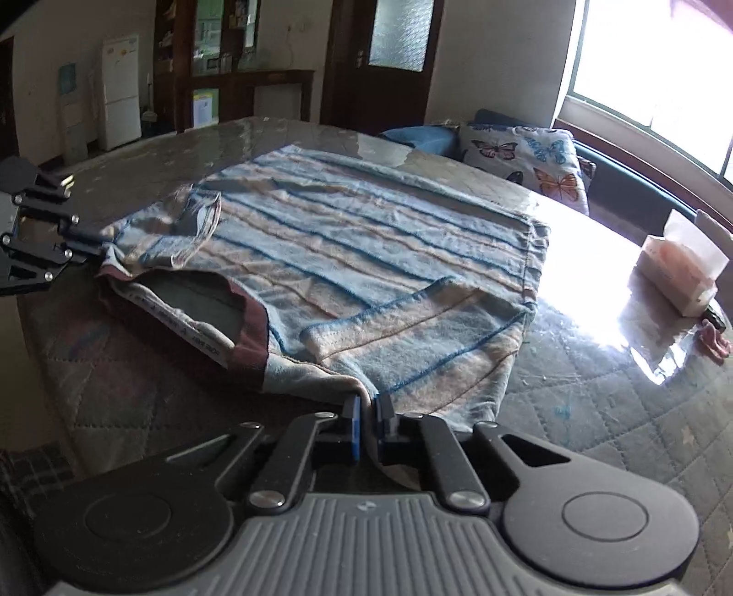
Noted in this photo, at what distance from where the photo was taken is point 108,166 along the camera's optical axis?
0.457 meters

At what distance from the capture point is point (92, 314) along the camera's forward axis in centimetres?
19.8

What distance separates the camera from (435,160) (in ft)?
1.880

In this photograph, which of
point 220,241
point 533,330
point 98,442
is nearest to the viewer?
point 98,442

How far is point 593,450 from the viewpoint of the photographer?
164mm

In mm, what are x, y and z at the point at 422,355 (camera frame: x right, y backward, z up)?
(33, -201, -22)

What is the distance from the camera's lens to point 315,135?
2.023 ft

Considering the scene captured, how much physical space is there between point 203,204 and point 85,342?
0.179 m

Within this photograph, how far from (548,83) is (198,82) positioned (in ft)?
7.510

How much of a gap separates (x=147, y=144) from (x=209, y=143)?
18.4 centimetres

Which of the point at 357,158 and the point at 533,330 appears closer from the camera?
the point at 533,330

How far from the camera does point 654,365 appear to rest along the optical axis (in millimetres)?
229

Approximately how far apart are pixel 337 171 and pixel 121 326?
0.359 m

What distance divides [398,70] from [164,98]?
132.56 inches

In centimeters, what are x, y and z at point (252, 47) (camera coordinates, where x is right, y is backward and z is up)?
(-93.6, -202.3, 222.7)

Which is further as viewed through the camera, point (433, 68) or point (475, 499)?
point (433, 68)

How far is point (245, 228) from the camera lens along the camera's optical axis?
0.987ft

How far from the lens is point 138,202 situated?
1.106 ft

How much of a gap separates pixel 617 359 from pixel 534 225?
227mm

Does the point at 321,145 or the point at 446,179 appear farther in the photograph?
the point at 321,145

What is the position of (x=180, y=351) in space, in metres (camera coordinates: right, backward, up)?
(-0.113, -0.186, -0.020)

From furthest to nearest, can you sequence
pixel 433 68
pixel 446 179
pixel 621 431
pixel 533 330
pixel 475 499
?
pixel 433 68, pixel 446 179, pixel 533 330, pixel 621 431, pixel 475 499

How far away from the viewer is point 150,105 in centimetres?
330.2
